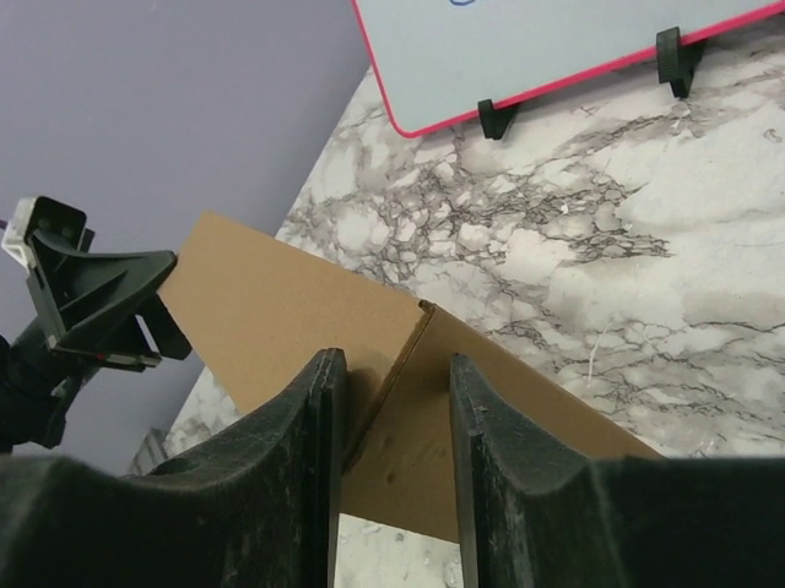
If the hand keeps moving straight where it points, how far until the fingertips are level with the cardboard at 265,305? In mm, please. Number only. 51
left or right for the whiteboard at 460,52 right
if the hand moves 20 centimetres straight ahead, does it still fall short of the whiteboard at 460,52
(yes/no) yes
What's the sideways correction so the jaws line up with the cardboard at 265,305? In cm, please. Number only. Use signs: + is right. -6
